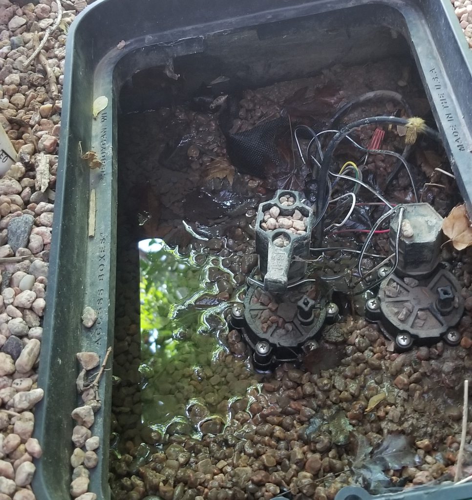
Query: Between the bundle of wire at (357,180) and the white wire at (363,186), how far is it?
Result: 1.7 cm
Query: Find the real distance, not the image one, between the wood stick at (464,432) and the pebble at (19,231).
Result: 35.5 cm
Query: Find the distance between the red wire at (361,231) and the spot at pixel (129,367).
Result: 24.7 cm
Query: Which of these two is further from the camera: the wood stick at (464,432), the bundle of wire at (357,180)?
Result: the bundle of wire
Query: From where this photo was taken, how far away is the red wire at (361,231)?
Result: 70.6 cm
Query: So how far away from us is the white wire at (363,186) in this picture?
Result: 70.3 cm
